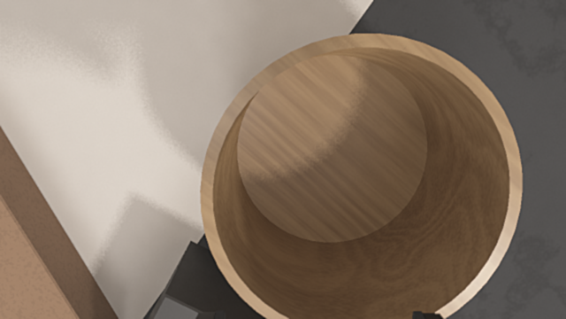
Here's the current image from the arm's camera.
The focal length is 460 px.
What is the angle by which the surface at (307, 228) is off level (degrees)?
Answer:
0°
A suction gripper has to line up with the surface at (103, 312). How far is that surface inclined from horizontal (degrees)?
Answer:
90°
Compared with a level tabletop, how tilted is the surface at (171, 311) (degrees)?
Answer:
0°
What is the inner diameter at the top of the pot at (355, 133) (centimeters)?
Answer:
9.6 cm
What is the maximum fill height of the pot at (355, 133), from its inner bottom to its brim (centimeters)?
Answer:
7.9 cm
